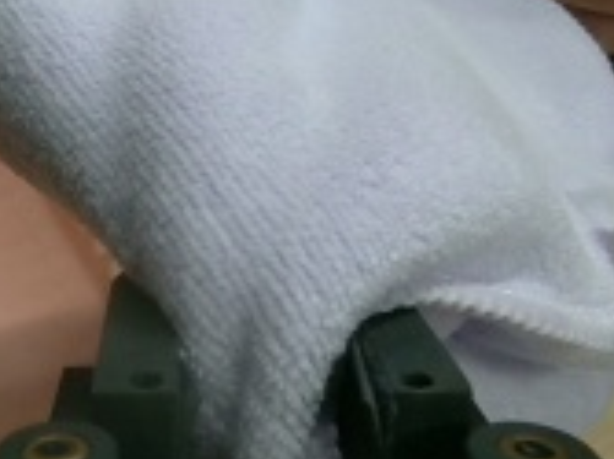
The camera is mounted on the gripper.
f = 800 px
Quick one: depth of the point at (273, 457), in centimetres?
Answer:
Somewhere near 8.6 cm.
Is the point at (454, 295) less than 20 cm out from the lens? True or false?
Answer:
True.
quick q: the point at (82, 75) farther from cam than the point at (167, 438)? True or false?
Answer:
True.
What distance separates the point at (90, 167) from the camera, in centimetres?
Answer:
About 9.5 cm.
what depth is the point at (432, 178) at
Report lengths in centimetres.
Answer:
It's 9.9 cm away.
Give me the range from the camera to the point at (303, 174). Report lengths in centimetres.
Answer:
9.3 cm from the camera.
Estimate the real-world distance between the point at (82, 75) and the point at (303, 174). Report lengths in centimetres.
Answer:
Approximately 4.2 cm.
